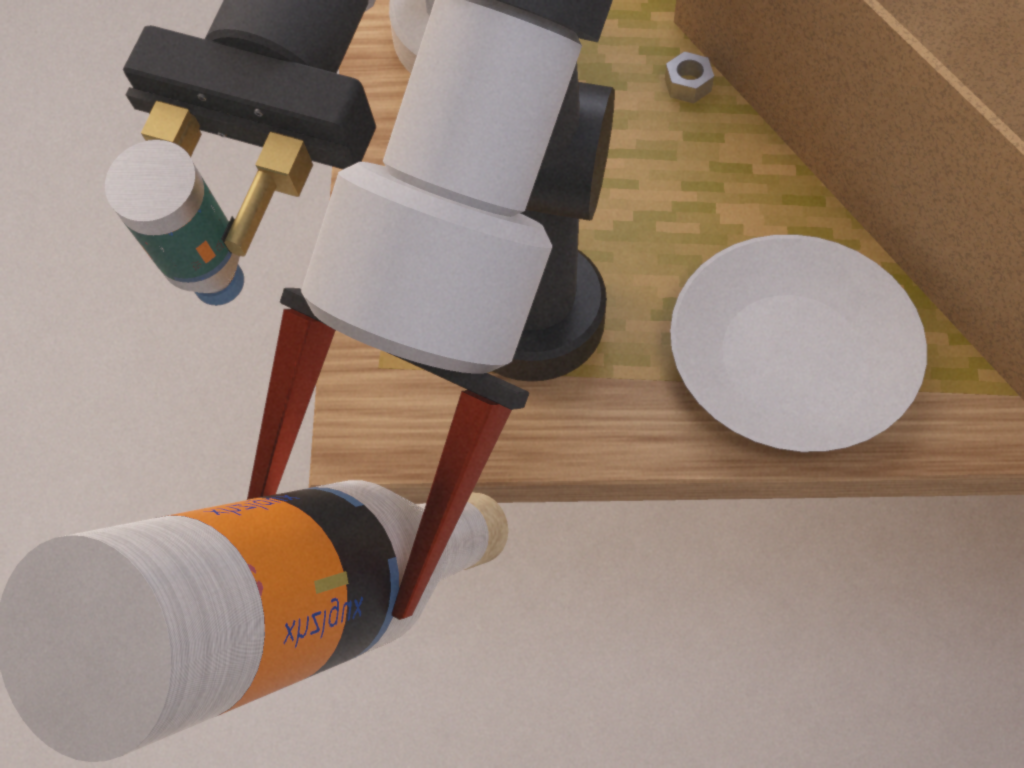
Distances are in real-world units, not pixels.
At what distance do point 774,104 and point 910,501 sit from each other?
0.959 m

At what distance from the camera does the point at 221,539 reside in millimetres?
377

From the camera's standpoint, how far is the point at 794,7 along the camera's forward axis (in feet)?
2.919

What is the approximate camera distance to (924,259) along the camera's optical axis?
35.29 inches

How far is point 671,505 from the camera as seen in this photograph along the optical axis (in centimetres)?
179.3

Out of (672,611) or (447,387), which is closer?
(447,387)

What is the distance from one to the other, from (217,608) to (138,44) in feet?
1.527

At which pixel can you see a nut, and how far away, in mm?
[690,68], 1011 mm

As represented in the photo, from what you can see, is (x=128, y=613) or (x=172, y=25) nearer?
(x=128, y=613)

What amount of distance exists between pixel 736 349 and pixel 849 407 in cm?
8.3

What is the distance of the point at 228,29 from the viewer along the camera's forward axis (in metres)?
0.718

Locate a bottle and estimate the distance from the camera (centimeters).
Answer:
(175,219), 65.8 centimeters

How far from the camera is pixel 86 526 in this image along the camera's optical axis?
1.794 meters

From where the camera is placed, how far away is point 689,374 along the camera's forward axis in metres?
0.862

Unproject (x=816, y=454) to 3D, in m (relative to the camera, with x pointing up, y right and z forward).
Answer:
(-0.045, 0.196, 0.857)

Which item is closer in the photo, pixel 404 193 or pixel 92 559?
pixel 92 559

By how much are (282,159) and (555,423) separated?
0.865ft

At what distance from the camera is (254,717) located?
166.1 centimetres

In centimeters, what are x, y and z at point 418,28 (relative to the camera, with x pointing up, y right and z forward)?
(26.6, -7.0, 99.9)
